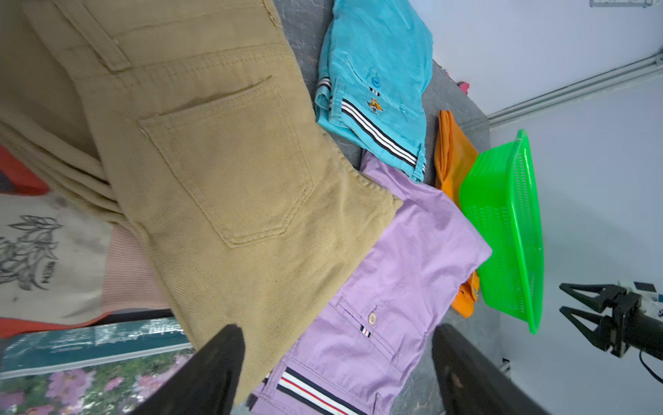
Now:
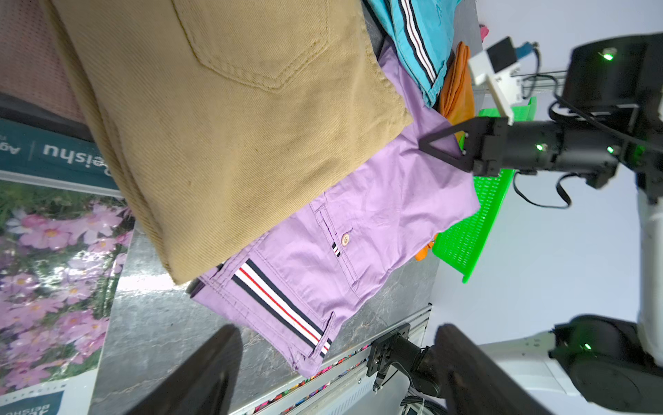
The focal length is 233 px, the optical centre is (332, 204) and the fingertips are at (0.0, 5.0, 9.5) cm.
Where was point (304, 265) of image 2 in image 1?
[337, 357]
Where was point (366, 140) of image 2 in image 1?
[363, 238]
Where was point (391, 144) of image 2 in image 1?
[392, 223]
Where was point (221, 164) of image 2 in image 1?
[252, 306]
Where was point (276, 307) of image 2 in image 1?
[320, 403]
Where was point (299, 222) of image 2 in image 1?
[323, 321]
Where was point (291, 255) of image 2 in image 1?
[323, 351]
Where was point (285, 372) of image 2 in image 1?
out of view
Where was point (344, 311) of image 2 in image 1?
[389, 389]
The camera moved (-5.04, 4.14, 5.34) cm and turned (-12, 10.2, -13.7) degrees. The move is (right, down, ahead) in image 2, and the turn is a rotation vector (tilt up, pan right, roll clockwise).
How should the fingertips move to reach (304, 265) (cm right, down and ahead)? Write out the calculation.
In image 1: (337, 357)
Lens distortion: small
Corrected for the turn = (337, 357) rotated by (12, -10.2, 13.7) degrees = (269, 290)
Disparity in x = 269 − 304 = -35 px
Pixels from centre = 269 − 332 = -63 px
Depth = (focal length × move right − pixels from centre × move ahead) ÷ disparity = (233 × (-5.04) − (-63) × 5.34) ÷ (-35) = (-1174.32 − (-336.42)) ÷ (-35) = -837.9 ÷ (-35) = 23.9 cm
Right of the camera ≈ -2.9 cm
Down from the camera ≈ 5.9 cm
Offset = (right, down, depth) − fingertips = (-2.9, 5.9, 23.9) − (0.0, 5.0, 9.5) = (-2.9, 0.9, 14.4) cm
Is that point where the fingertips would close? no
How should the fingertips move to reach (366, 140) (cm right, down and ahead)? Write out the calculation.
In image 1: (363, 238)
Lens distortion: small, but non-square pixels can throw off triangulation
Estimated depth ≈ 23.7 cm
Right of the camera ≈ 3.4 cm
Down from the camera ≈ -6.1 cm
Offset = (right, down, depth) − fingertips = (3.4, -6.1, 23.7) − (0.0, 5.0, 9.5) = (3.4, -11.1, 14.2) cm
Is that point where the fingertips would close? no
